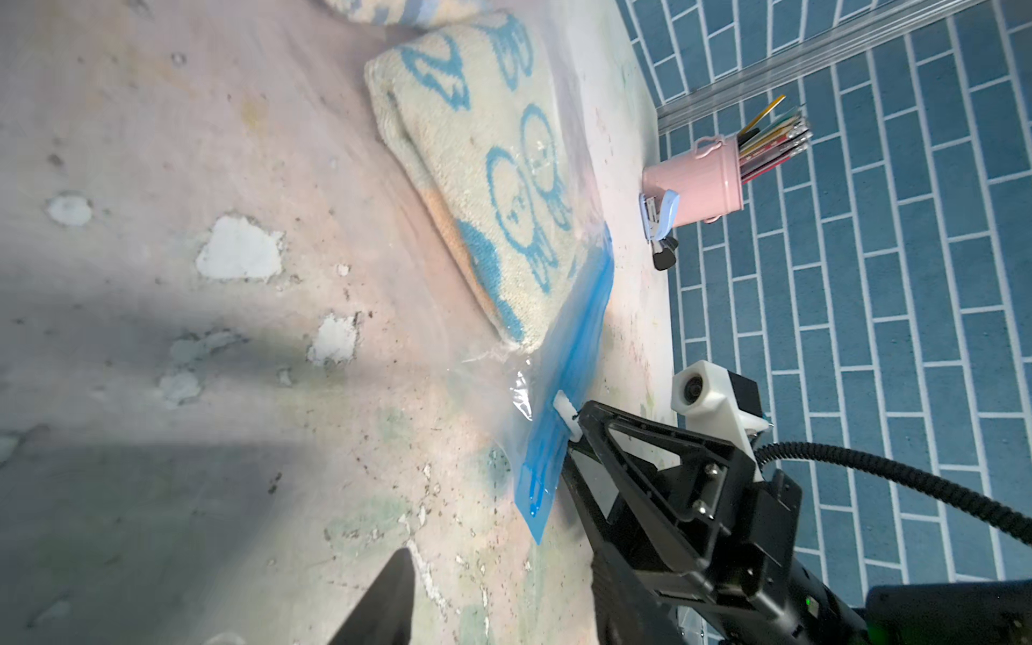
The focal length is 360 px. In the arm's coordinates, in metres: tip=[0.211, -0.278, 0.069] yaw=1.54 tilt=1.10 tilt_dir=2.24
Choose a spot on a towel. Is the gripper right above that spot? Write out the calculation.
Towel: at (460, 88)
Spot straight below the gripper: (367, 514)
Offset right in the picture ~ 0.014 m
Offset up in the picture ~ 0.155 m
Picture right, in the arm's axes = (cos(yaw), sin(yaw)) = (cos(1.54), sin(1.54)) = (0.031, 1.000)
Picture up, in the arm's axes = (-sin(yaw), cos(yaw)) = (-1.000, 0.031)
Move = offset right * picture right + offset up * picture up = 0.014 * (0.031, 1.000) + 0.155 * (-1.000, 0.031) = (-0.155, 0.019) m
Target = tip + move = (0.211, -0.278) + (-0.155, 0.019) = (0.056, -0.259) m
Length of the move = sqrt((-0.155)**2 + 0.019**2) = 0.156 m
Lined up (within 0.02 m)? 0.156 >= 0.02, so no
